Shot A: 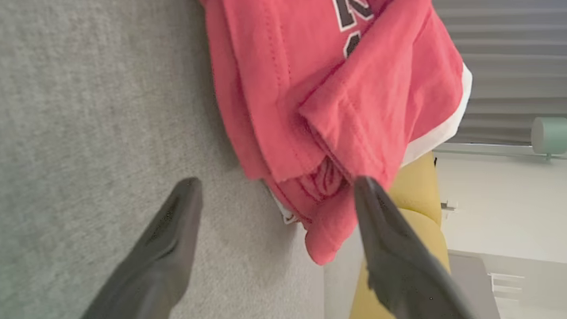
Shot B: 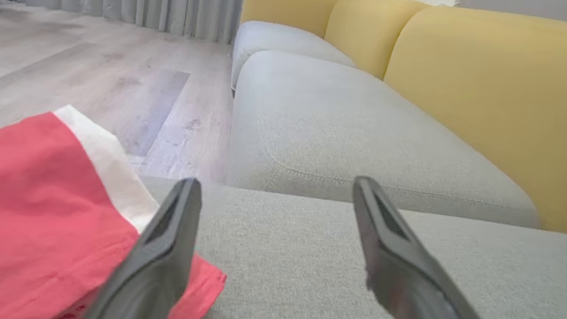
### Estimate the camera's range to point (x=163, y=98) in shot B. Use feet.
5.9

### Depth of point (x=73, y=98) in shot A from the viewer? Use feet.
0.4

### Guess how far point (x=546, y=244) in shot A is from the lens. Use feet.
6.4

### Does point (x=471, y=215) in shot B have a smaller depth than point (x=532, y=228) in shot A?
yes

